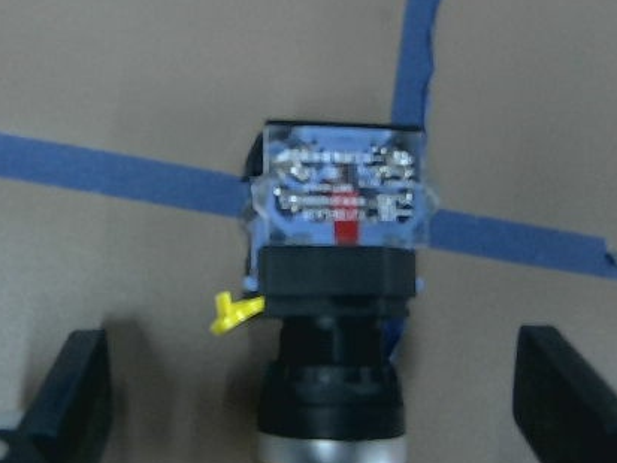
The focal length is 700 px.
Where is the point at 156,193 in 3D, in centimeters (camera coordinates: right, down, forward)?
(-3.5, -0.9, 15.7)

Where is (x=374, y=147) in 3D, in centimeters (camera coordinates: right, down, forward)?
(1.3, -1.7, 14.3)

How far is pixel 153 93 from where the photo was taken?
0.159 m

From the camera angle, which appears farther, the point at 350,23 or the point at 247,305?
the point at 350,23

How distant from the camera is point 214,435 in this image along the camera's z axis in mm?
156

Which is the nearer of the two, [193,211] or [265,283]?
[265,283]

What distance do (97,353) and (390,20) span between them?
105 millimetres

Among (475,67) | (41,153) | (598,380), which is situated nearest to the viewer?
(598,380)

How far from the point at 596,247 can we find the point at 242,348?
9.1cm

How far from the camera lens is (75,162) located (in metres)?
0.154

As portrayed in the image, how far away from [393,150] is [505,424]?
7.3 cm

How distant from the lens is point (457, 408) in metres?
0.168

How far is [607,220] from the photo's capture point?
0.181m

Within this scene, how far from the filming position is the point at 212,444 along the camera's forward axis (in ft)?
0.510

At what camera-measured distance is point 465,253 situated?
17.2 cm

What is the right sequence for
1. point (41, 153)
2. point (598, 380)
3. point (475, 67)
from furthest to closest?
point (475, 67)
point (41, 153)
point (598, 380)

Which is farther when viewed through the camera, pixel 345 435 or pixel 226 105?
pixel 226 105

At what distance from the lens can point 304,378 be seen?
0.451 feet

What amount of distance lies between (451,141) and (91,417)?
10.4 centimetres

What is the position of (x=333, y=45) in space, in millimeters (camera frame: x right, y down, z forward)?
(6, -45, 169)

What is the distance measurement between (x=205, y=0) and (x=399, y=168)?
63mm

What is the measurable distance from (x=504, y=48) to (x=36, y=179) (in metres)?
0.119

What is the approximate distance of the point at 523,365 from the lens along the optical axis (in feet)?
0.483
